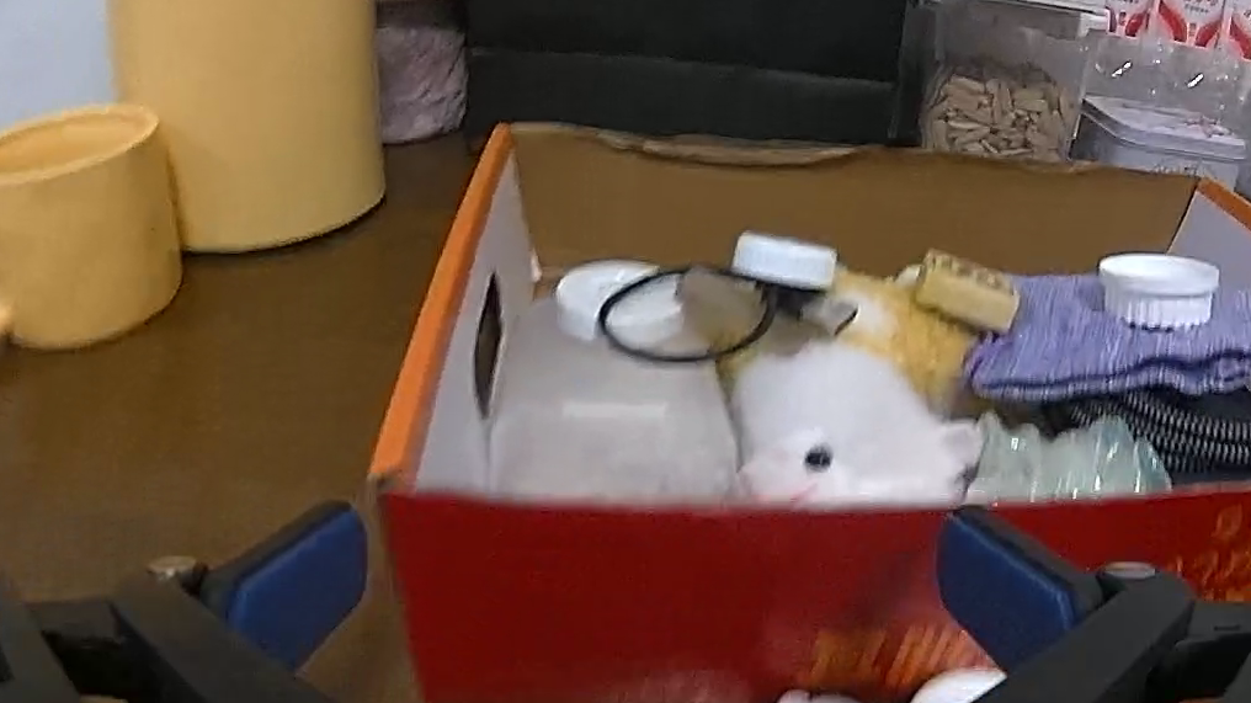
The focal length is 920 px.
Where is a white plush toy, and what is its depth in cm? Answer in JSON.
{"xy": [839, 432], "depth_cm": 23.0}
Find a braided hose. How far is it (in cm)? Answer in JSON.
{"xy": [1218, 426], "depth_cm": 21.4}
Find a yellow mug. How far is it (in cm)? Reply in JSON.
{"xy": [63, 229], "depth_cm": 30.6}
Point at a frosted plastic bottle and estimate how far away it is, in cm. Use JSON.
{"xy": [605, 420], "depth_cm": 23.5}
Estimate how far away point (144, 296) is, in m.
0.346
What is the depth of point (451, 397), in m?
0.216
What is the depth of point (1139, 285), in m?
0.258
